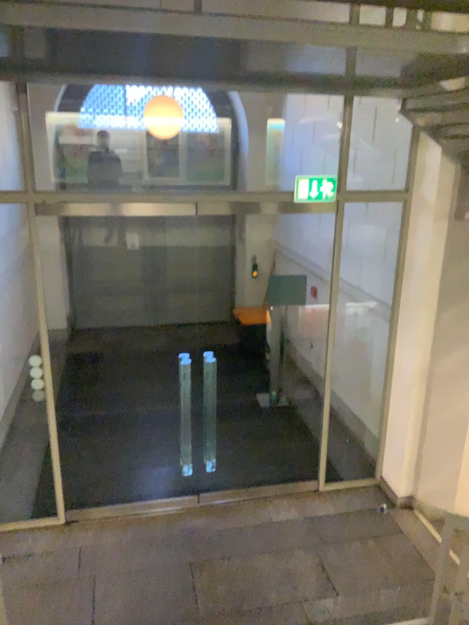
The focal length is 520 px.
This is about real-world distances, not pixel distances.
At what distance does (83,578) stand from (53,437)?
1170mm

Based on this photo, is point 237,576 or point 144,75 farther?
point 237,576

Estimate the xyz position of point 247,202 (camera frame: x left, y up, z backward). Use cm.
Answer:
(-11, 89, -454)

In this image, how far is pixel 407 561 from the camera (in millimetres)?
4410

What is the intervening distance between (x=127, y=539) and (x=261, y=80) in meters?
3.88

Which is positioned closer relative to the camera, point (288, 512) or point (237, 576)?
point (237, 576)

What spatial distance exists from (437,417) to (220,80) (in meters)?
3.50

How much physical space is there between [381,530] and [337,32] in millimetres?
4157

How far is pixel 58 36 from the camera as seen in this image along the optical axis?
2.32 meters

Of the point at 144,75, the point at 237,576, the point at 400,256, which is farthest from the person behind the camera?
the point at 400,256

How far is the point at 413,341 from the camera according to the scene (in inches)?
184

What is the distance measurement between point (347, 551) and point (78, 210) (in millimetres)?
3658

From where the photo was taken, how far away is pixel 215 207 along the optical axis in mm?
4480

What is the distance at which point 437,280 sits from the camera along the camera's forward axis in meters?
4.48

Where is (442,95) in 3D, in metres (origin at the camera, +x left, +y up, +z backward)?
(-1.33, 1.34, -3.34)

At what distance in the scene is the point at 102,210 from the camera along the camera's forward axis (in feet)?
13.9

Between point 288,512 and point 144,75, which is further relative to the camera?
point 288,512

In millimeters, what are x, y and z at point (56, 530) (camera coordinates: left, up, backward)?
(1593, -2015, -4703)

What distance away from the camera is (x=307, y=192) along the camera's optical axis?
448 cm

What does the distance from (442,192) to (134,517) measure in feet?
13.0

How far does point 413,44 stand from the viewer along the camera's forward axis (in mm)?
2428

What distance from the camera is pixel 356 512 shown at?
16.3 ft

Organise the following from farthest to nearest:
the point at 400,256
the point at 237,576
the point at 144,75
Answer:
the point at 400,256, the point at 237,576, the point at 144,75
